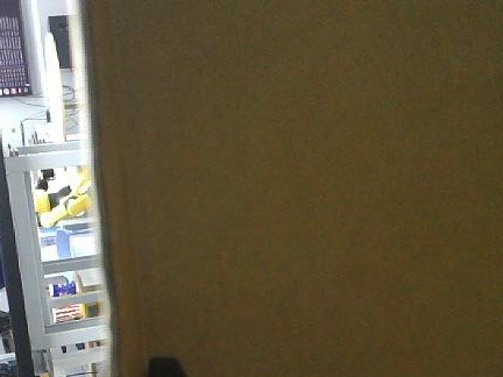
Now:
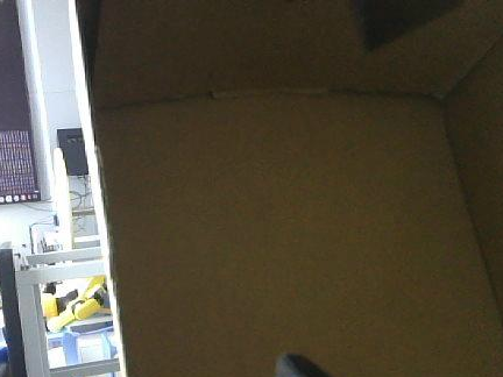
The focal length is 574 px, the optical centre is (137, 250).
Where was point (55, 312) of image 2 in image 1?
[47, 207]
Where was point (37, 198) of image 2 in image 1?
[28, 92]
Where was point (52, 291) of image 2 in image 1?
[45, 187]
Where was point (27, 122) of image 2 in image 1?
[16, 8]
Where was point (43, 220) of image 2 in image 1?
[35, 115]
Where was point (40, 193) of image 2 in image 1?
[31, 87]
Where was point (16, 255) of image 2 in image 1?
[6, 145]
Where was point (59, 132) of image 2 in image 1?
[51, 19]
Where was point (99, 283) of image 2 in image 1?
[92, 179]
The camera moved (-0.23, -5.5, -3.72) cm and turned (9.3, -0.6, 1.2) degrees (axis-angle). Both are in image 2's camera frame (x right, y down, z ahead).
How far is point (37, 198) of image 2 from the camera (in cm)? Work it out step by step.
Match in image 1: (28, 92)
Lens distortion: small
With the camera's turn undone = (28, 92) rotated by (-9.3, 0.6, -1.2) degrees = (35, 191)
Parallax in y = 191 - 198 = -7 px, too small to triangulate
Estimated depth ≈ 551.2 cm
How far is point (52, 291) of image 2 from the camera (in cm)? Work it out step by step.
Match in image 1: (45, 187)
Lens distortion: small
With the camera's turn undone = (45, 187) rotated by (-9.3, 0.6, -1.2) degrees = (51, 282)
Parallax in y = 282 - 291 = -9 px, too small to triangulate
Estimated depth ≈ 361.9 cm
